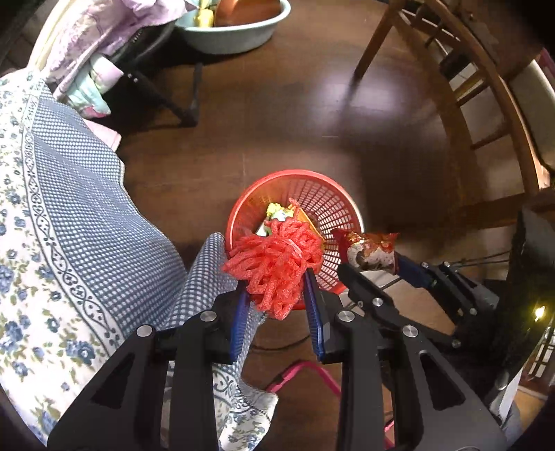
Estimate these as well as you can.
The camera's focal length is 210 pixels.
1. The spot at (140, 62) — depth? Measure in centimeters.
23.9cm
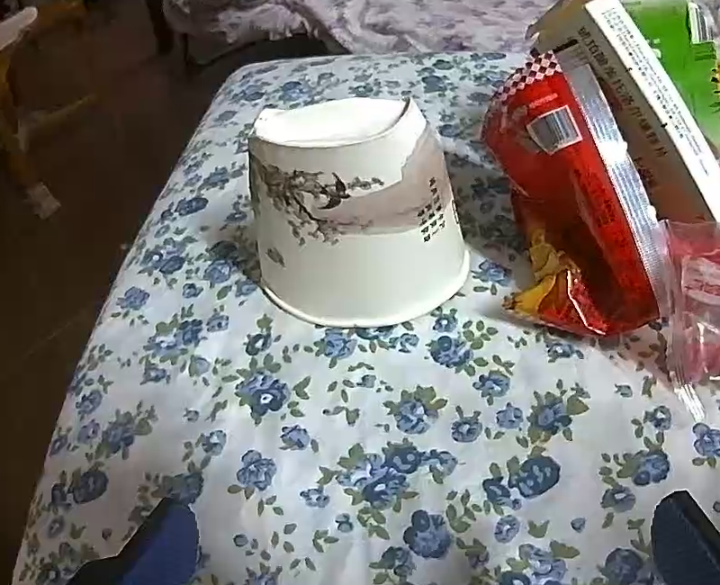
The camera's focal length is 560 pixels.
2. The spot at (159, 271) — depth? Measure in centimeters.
25.8cm
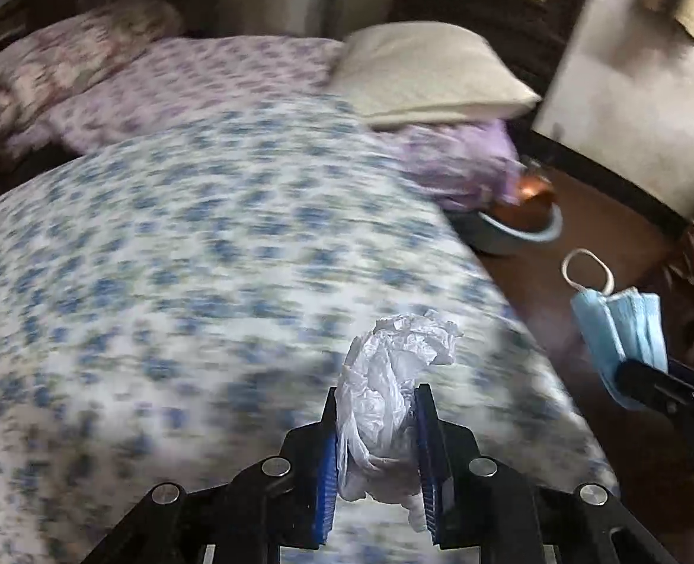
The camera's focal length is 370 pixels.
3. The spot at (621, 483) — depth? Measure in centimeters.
59.7cm
